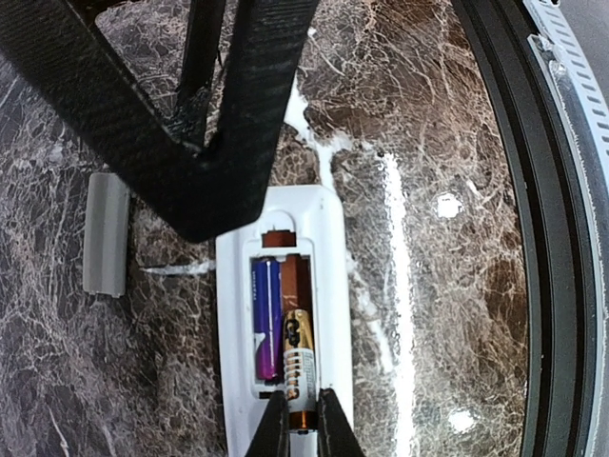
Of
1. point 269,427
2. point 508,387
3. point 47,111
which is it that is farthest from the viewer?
point 47,111

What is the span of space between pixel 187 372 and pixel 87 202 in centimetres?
9.0

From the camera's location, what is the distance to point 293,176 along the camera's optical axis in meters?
0.142

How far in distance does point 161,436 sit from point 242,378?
0.190 feet

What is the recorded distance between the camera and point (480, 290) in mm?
132

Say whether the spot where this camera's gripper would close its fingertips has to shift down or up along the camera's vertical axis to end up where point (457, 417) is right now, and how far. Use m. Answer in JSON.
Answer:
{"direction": "down", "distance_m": 0.032}

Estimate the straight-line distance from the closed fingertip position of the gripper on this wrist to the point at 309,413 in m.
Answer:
0.004

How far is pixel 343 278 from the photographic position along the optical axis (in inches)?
4.59

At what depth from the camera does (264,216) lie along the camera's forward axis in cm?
11.7

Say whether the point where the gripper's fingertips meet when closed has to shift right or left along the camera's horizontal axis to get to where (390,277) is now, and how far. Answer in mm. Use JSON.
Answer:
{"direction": "right", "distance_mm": 37}

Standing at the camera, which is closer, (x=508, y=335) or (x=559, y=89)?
(x=508, y=335)

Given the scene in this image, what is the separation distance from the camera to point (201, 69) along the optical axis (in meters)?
0.094

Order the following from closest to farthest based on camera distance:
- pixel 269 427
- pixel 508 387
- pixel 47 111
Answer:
pixel 269 427 < pixel 508 387 < pixel 47 111

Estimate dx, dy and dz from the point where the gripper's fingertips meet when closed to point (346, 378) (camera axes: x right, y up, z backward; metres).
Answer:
(0.016, 0.000, -0.016)

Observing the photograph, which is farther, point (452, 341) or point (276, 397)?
point (452, 341)

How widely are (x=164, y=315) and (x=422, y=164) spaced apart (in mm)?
135

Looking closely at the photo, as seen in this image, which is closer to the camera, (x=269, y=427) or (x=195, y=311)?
(x=269, y=427)

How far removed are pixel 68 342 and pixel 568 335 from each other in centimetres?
25.7

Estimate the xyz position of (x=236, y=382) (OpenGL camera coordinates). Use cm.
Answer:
(-2.2, -5.5, -10.8)

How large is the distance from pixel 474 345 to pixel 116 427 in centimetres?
17.0

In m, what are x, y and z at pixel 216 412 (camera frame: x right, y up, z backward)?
(-0.034, -0.077, -0.121)

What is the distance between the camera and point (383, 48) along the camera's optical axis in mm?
159

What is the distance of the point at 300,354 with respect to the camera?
100 millimetres

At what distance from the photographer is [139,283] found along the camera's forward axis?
0.131 meters

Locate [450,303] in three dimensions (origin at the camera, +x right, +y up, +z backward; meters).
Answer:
(0.068, -0.032, -0.131)

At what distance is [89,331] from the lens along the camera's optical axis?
0.126 meters

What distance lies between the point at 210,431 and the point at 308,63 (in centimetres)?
18.2
